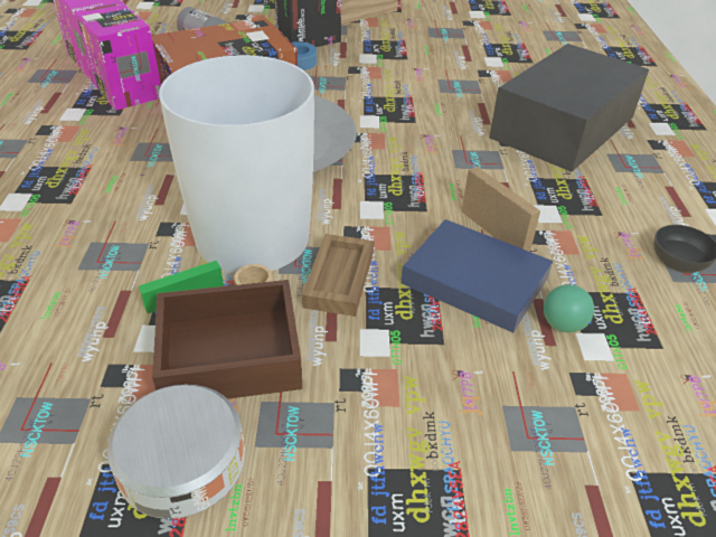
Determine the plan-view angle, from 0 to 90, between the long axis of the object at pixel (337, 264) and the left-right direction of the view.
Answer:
79°.
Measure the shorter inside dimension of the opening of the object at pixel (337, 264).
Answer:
3.1 centimeters.
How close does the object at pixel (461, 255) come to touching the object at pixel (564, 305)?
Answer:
1.1 centimeters.
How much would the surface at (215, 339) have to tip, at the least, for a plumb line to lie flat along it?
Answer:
90°.
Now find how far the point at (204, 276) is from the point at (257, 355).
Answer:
9.2 centimeters.
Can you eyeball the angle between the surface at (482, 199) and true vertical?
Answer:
0°.
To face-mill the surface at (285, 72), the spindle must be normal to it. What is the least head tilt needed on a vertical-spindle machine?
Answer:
89°.
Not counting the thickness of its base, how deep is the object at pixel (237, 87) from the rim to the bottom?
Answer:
15.1 centimeters.
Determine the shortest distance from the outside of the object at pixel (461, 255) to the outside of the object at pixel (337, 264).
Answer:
3.1 centimeters.
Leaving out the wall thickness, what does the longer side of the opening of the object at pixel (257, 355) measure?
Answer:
9.3 centimeters.
